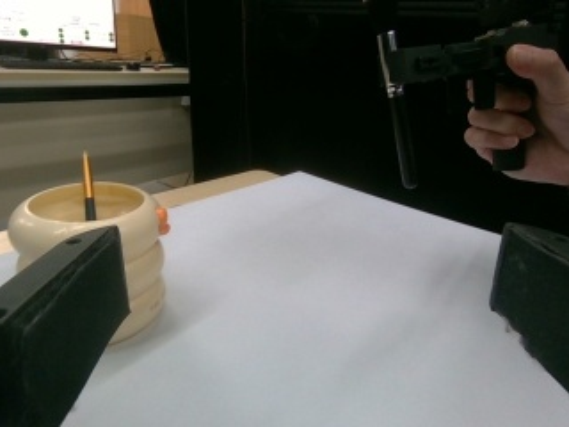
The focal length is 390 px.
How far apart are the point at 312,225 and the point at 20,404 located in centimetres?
46.3

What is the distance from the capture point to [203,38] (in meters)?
1.330

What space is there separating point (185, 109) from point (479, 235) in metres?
1.614

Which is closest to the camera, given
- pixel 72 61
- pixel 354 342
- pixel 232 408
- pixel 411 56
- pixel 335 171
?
pixel 232 408

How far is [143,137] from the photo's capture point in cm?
170.5

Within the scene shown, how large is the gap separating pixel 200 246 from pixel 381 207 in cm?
29.4

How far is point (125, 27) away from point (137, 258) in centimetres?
210.2

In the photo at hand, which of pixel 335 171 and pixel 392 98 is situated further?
pixel 335 171

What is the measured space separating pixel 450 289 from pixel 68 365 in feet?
1.304

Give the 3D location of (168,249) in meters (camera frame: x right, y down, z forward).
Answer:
(-0.127, 0.040, 0.416)

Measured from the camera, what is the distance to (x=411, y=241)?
49.3 centimetres

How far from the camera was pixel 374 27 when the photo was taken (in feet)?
0.944

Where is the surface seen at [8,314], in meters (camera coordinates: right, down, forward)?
(-0.040, 0.015, 0.054)

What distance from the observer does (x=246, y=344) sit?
0.974ft

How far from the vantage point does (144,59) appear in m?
2.028

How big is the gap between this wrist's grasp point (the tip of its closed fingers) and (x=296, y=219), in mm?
408

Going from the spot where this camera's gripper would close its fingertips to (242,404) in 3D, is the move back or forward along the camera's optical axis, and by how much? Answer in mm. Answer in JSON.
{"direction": "forward", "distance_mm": 133}

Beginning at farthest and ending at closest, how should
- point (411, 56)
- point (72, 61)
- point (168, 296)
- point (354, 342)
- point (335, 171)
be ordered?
point (72, 61), point (335, 171), point (168, 296), point (354, 342), point (411, 56)

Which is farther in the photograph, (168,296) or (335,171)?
(335,171)

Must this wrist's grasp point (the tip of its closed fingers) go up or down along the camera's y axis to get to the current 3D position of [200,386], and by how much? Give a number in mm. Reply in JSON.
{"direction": "down", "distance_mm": 109}

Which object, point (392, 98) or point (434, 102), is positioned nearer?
point (392, 98)

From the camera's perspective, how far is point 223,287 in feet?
1.189

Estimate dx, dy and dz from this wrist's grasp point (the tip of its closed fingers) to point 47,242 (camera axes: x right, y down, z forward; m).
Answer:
(-0.154, 0.011, 0.121)

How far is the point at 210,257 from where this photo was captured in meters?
0.412

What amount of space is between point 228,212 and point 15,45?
148.5 cm

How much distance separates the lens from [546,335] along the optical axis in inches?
3.11

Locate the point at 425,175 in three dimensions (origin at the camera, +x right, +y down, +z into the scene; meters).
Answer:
(0.433, -0.118, 1.201)
